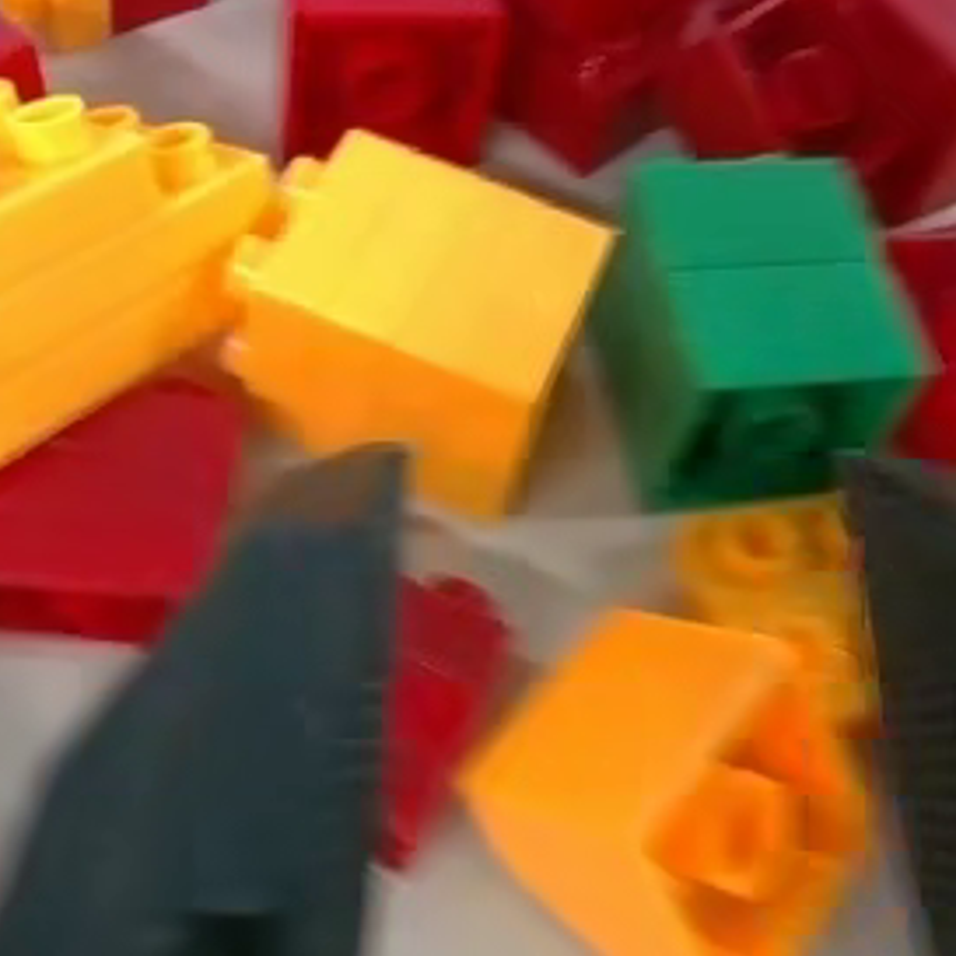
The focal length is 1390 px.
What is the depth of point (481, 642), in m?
0.16
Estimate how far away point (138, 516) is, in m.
0.16
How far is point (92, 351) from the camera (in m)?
0.17
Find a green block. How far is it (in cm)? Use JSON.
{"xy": [758, 341], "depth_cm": 16.7}
